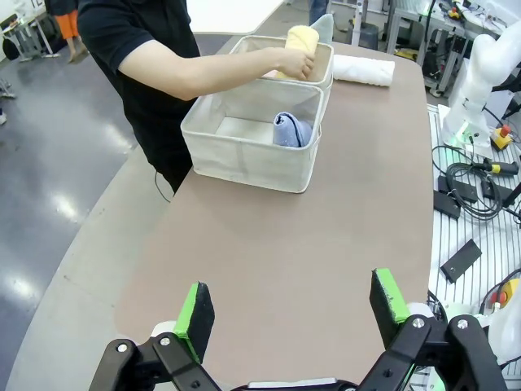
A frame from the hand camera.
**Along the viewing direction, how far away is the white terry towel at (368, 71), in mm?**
830 mm

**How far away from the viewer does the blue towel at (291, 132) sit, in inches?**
21.7 in

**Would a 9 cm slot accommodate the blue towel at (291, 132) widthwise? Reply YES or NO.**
YES

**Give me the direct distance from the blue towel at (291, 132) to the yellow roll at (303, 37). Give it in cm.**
35.2 cm

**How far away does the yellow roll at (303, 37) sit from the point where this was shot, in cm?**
71.0 cm

